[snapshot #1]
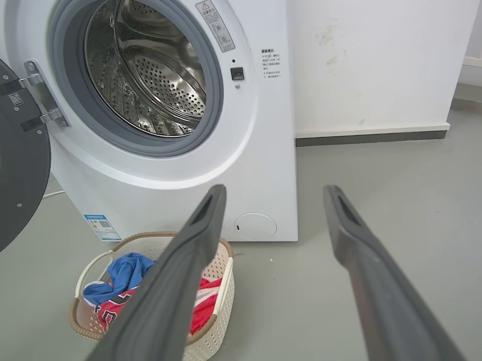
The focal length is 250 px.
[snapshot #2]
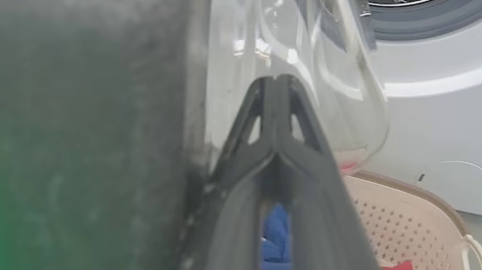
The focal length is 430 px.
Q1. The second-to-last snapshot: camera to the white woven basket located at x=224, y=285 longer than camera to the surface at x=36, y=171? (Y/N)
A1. N.

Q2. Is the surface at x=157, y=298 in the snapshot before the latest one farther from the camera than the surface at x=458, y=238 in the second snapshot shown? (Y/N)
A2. N.

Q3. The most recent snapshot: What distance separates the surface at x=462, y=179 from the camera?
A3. 662 mm.

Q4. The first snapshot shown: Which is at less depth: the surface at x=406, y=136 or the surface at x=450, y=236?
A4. The surface at x=450, y=236.

